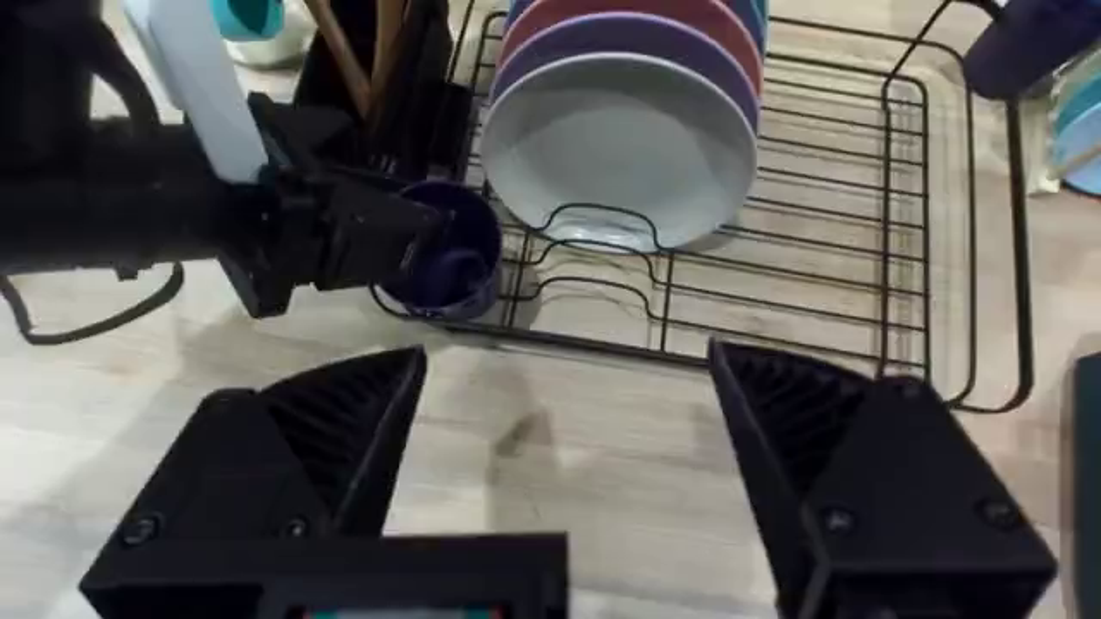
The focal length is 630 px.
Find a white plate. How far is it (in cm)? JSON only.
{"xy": [628, 145], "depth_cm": 40.5}
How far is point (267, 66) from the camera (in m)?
0.51
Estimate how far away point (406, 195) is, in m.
0.34
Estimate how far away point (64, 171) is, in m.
0.21
